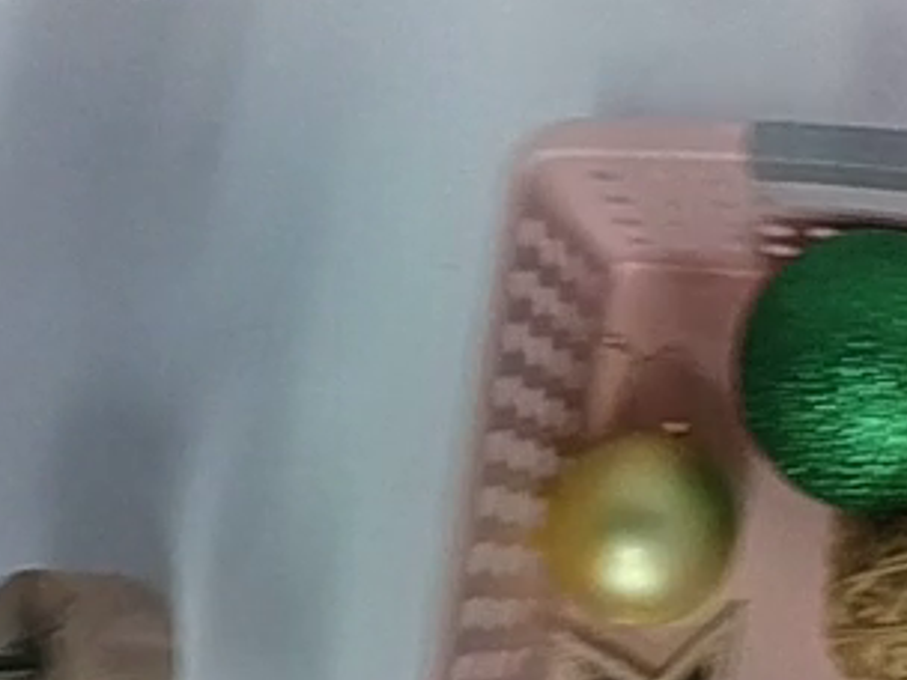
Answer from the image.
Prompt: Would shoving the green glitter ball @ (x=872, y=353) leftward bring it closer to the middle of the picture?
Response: yes

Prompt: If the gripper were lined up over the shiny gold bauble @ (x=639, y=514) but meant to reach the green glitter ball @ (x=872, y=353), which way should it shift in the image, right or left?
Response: right

